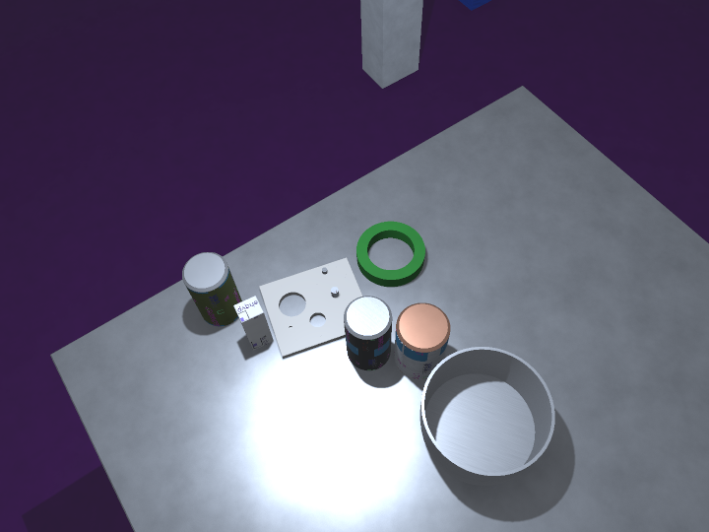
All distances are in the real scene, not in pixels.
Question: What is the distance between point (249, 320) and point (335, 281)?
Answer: 7.0in

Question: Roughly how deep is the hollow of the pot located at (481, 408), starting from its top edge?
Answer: 3.1in

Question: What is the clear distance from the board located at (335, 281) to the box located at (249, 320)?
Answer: 0.2in

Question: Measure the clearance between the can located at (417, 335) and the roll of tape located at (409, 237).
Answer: 3.4in

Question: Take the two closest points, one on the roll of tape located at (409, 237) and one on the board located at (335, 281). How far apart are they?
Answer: 0.5in

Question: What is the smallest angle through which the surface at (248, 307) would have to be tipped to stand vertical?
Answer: 90°

